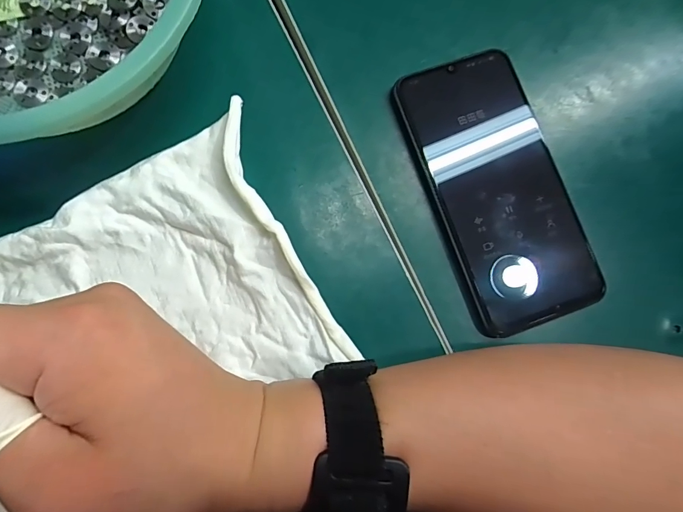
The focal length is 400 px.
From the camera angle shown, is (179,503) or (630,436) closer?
(179,503)

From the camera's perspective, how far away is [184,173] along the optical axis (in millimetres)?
211

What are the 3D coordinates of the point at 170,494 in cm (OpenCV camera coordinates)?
(-5.4, 7.6, 12.3)

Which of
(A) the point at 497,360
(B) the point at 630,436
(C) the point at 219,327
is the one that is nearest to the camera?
(B) the point at 630,436

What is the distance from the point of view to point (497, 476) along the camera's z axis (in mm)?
151

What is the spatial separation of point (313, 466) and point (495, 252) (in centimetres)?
14.4

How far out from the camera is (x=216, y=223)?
204 mm

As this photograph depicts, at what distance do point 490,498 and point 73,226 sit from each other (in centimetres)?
22.4

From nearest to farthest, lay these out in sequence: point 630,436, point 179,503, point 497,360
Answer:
point 179,503, point 630,436, point 497,360

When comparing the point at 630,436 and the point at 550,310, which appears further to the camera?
the point at 550,310

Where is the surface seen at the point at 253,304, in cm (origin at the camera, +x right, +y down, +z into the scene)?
(-4.7, 2.5, 20.8)

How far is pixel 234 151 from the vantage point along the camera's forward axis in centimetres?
20.4

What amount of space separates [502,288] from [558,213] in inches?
2.08

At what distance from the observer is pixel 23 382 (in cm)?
11.3

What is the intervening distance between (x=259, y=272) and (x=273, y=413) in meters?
0.08

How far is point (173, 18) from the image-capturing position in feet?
0.53

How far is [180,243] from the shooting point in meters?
0.21

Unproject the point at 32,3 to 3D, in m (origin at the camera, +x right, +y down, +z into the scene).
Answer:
(-0.173, -0.141, 0.212)

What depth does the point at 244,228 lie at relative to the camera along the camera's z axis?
0.21 m

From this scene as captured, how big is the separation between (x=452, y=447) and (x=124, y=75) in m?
0.20

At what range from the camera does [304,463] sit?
5.64 inches

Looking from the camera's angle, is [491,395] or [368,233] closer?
[491,395]
